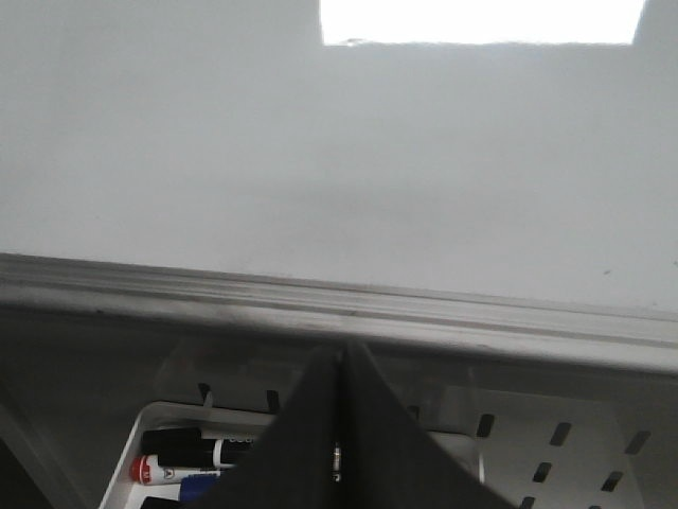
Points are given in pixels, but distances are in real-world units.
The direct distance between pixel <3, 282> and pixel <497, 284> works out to 18.5 cm.
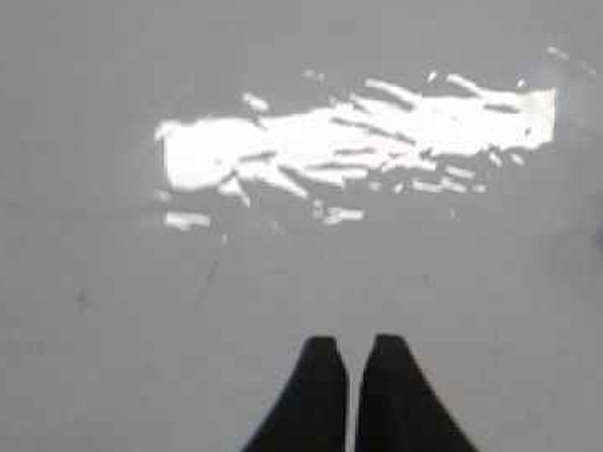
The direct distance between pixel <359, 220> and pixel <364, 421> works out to 19.2 cm.
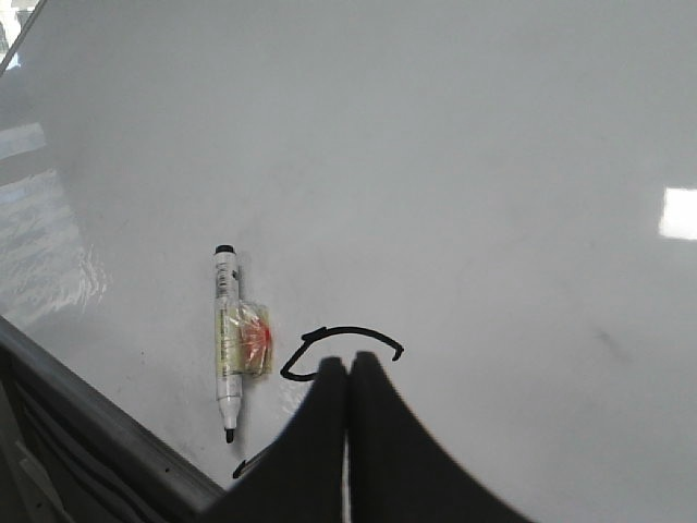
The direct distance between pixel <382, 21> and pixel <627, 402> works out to 30.1 cm.
